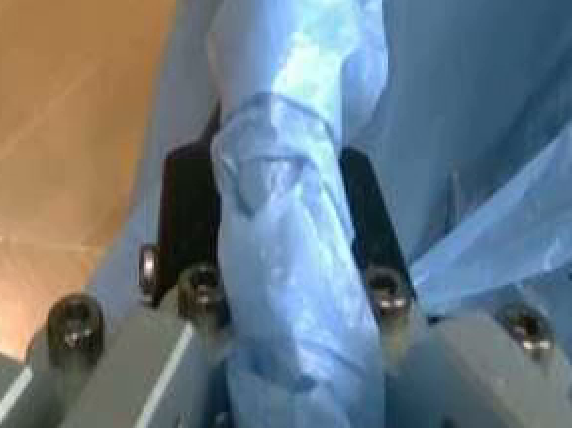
Estimate the distance from the camera to the surface at x=80, y=68.
Answer: That's 89 centimeters.
How far into the scene is the surface at x=101, y=191, counting from the camera?
Answer: Roughly 86 centimeters from the viewpoint.
Tell me the distance between the surface at x=80, y=68 and the surface at x=95, y=169.
Answer: Approximately 12 centimeters.
What is the distance between the camera and the surface at x=123, y=177?
Answer: Estimated at 87 centimeters.
